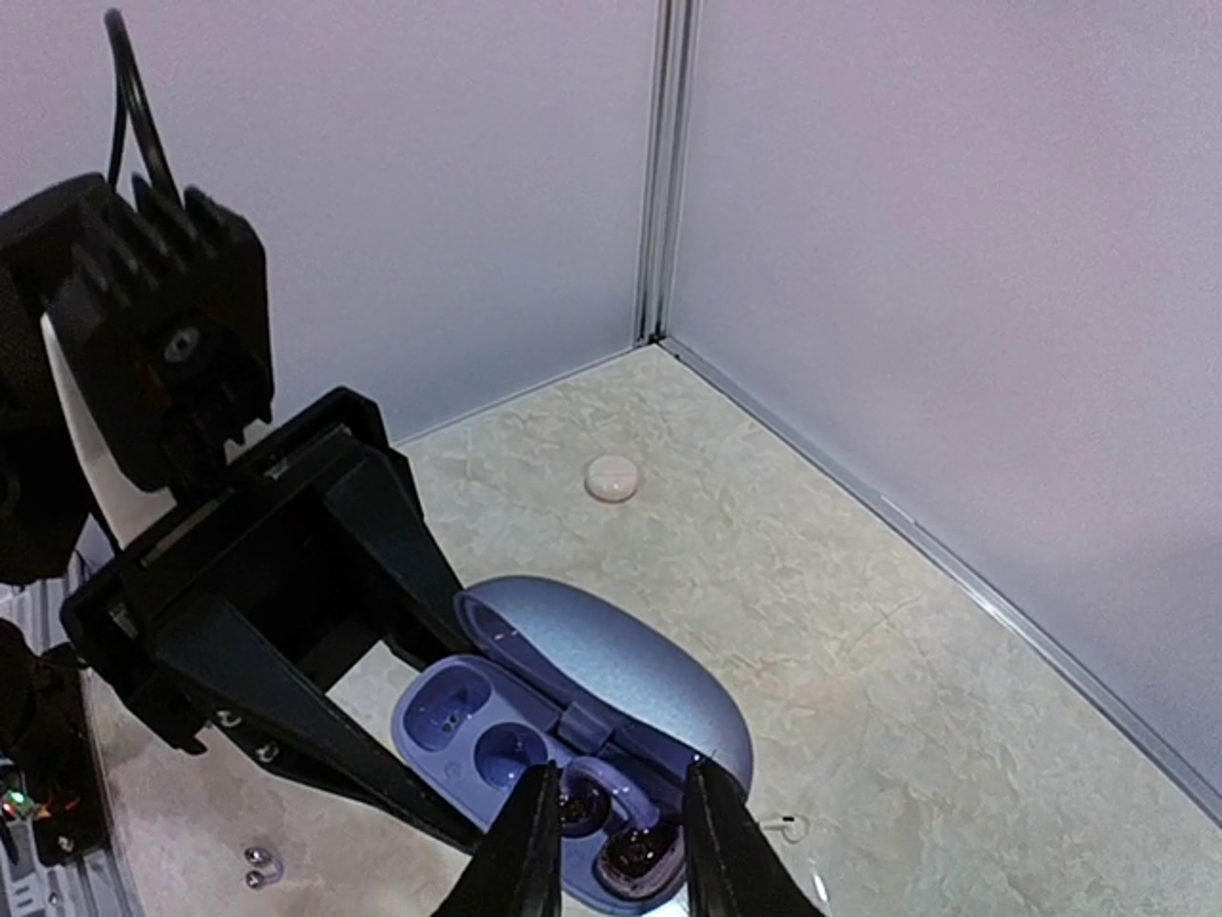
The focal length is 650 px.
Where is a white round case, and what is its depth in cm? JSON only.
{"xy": [611, 480], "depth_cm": 60.2}
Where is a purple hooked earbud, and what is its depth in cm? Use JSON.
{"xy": [613, 784], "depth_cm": 10.4}
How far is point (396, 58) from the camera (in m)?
0.451
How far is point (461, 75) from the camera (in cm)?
49.6
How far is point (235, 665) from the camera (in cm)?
11.1
